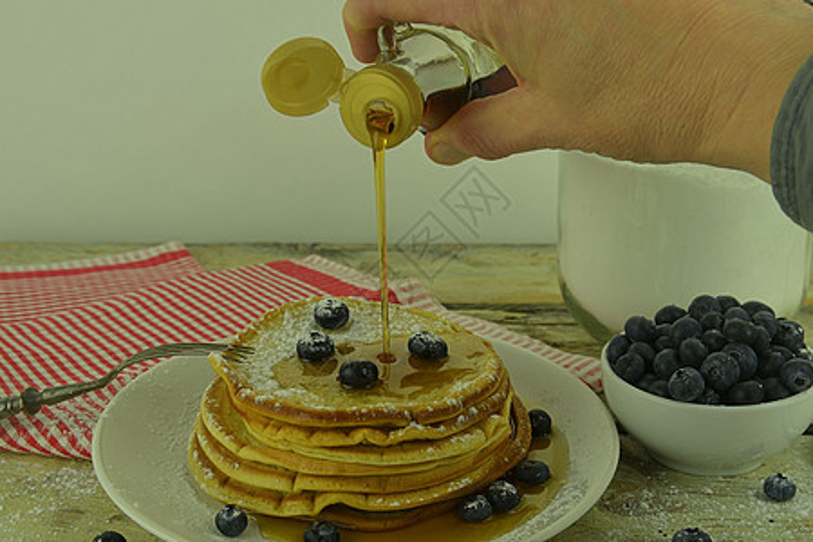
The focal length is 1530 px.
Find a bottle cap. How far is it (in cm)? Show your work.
Pixel: (385, 94)
Edges: (342, 98), (421, 105)
Apparent size = sqrt((421 - 342)^2 + (105 - 98)^2) = 79 px
Real size: about 3.1 cm
Distance = focal length * real size / apparent size = 1530 * 3.1 / 79 = 60.0 cm
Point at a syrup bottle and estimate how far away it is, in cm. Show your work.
Pixel: (389, 82)
Edges: (262, 85), (508, 73)
Apparent size = sqrt((508 - 262)^2 + (85 - 73)^2) = 246 px
Real size: about 10.0 cm
Distance = focal length * real size / apparent size = 1530 * 10.0 / 246 = 62.2 cm
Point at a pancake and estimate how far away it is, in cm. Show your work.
Pixel: (355, 432)
Edges: (192, 432), (524, 414)
Apparent size = sqrt((524 - 192)^2 + (432 - 414)^2) = 332 px
Real size: about 13.6 cm
Distance = focal length * real size / apparent size = 1530 * 13.6 / 332 = 62.7 cm
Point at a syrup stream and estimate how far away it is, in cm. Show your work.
Pixel: (378, 167)
Edges: (378, 102), (385, 376)
Apparent size = sqrt((385 - 378)^2 + (376 - 102)^2) = 274 px
Real size: about 10.9 cm
Distance = focal length * real size / apparent size = 1530 * 10.9 / 274 = 60.9 cm
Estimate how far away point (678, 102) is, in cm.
58.1
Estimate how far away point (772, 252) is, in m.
0.753
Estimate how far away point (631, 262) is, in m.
0.760
